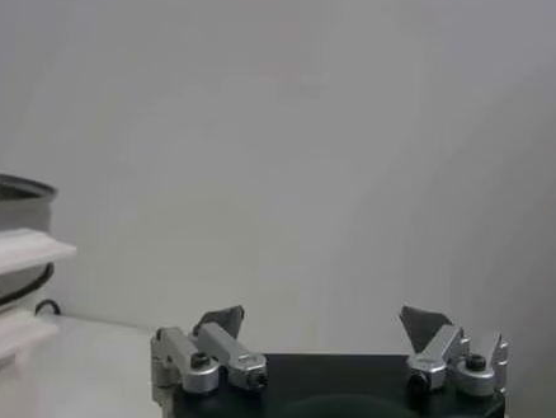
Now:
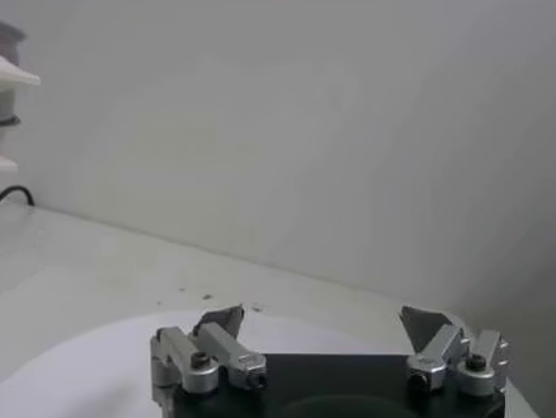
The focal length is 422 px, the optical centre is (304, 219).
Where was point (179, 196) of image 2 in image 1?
[200, 294]
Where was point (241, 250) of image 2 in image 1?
[264, 341]
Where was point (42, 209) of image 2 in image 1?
[69, 317]
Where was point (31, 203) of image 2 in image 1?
[57, 313]
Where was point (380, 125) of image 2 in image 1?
[386, 211]
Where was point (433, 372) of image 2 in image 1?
on the gripper
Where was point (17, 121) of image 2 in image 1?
[51, 270]
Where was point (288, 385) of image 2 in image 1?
on the gripper
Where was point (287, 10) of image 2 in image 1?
[287, 115]
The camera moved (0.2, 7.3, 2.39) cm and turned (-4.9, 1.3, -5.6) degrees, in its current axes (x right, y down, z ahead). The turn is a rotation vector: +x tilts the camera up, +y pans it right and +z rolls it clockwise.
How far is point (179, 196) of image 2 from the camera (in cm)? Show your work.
Match in image 1: (200, 294)
Lens distortion: small
With the camera's turn undone = (200, 294) rotated by (4.9, -1.3, 5.6) degrees = (186, 247)
Shift in y = 247 - 196 = 51 px
Pixels from centre = 247 - 219 = 28 px
Depth = (focal length × move down - pixels from centre × move ahead) / shift = (422 × 7.3 - 28 × 2.39) / 51 = (3080.6 - 66.92) / 51 = 3013.68 / 51 = 59.1 cm
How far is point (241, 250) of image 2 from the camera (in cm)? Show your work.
Match in image 1: (264, 341)
Lens distortion: small
With the camera's turn undone = (264, 341) rotated by (4.9, -1.3, 5.6) degrees = (245, 298)
Shift in y = 298 - 250 = 48 px
Pixels from centre = 298 - 219 = 79 px
Depth = (focal length × move down - pixels from centre × move ahead) / shift = (422 × 7.3 - 79 × 2.39) / 48 = (3080.6 - 188.81) / 48 = 2891.79 / 48 = 60.2 cm
